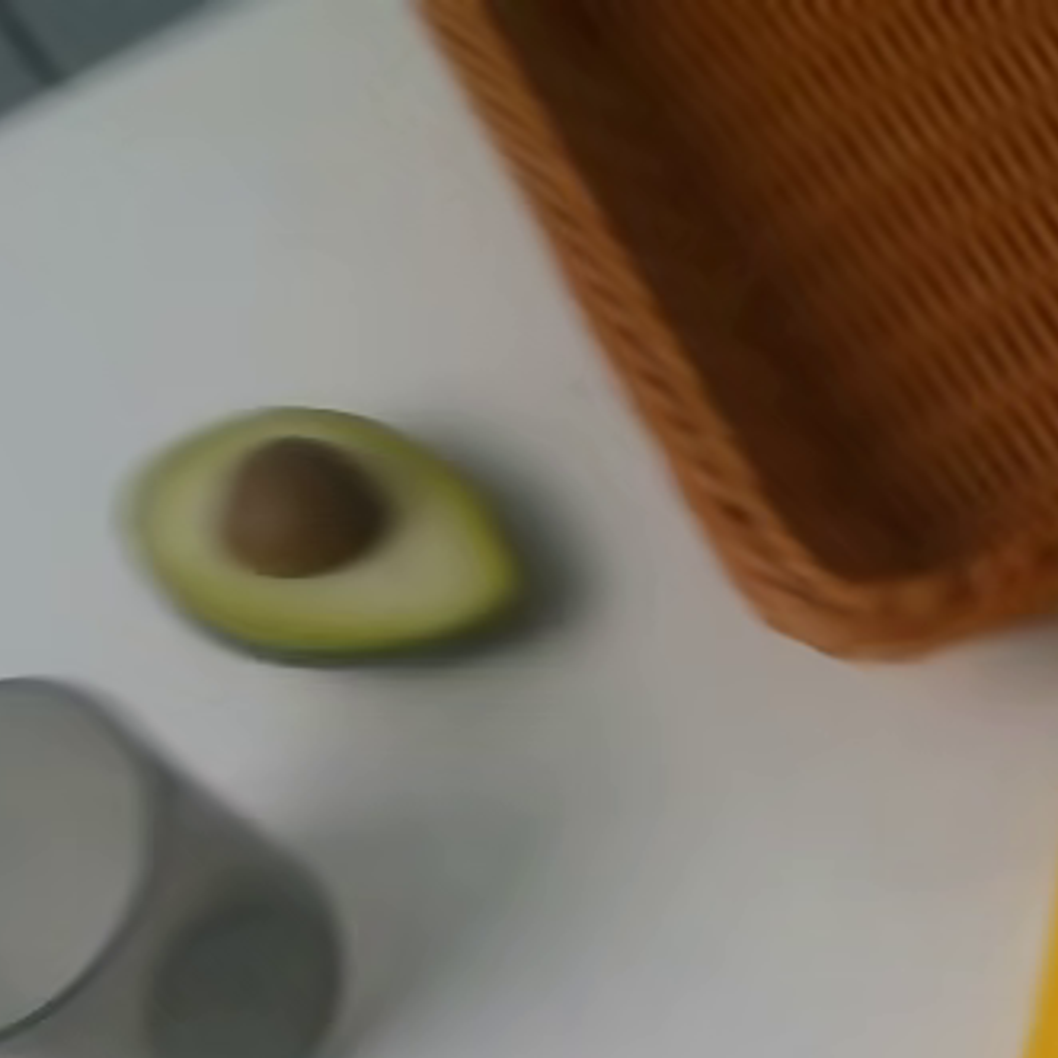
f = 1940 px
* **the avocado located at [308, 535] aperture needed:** 6.2 cm
